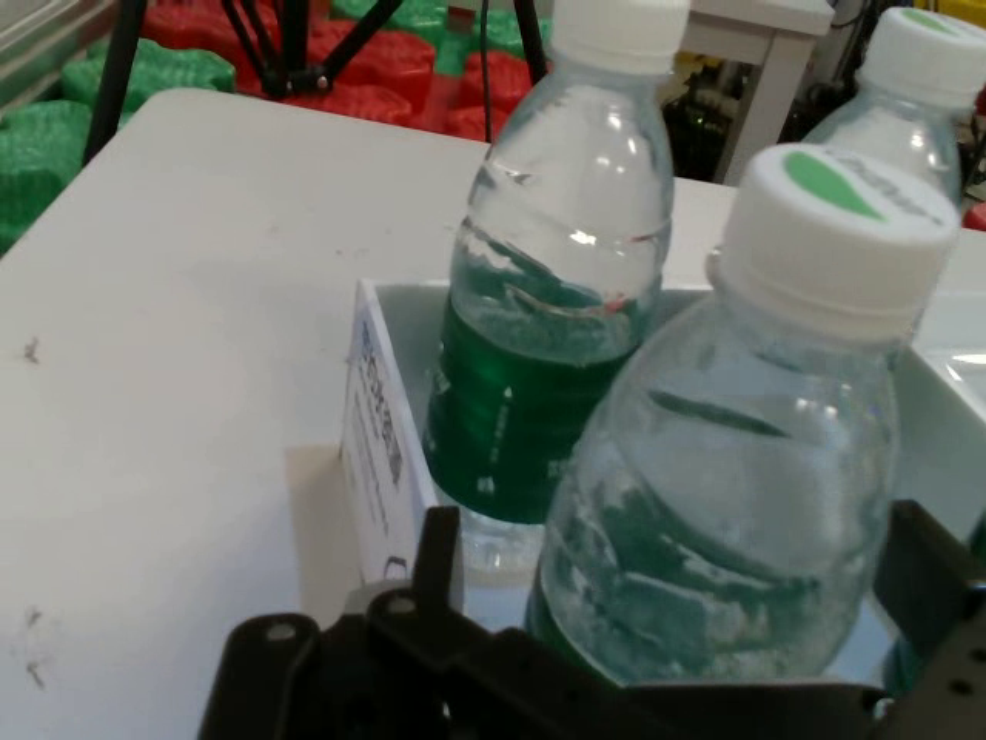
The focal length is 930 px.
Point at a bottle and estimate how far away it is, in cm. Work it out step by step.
Position in the image: (717, 523)
Opposite edges: (618, 378), (891, 469)
Size in pixels = sqrt((891 - 618)^2 + (469 - 378)^2) = 288 px
Actual size: about 4.8 cm
Depth = focal length * actual size / size in pixels = 930 * 4.8 / 288 = 15.5 cm
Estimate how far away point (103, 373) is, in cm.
36.8
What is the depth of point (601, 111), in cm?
22.9
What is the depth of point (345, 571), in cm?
30.9
